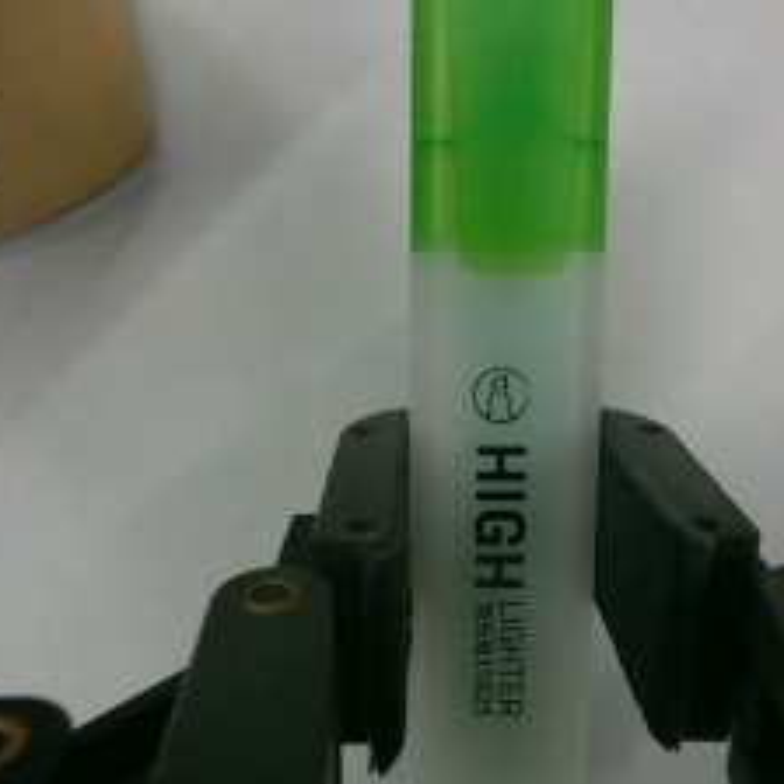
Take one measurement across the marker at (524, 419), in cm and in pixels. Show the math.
Real span ≈ 2.1 cm
Endpoints: (411, 418), (596, 420)
Span in the image = √((596 − 411)² + (420 − 418)²) = 185 px
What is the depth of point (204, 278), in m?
0.150
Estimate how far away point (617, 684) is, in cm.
12.4
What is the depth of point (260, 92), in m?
0.156
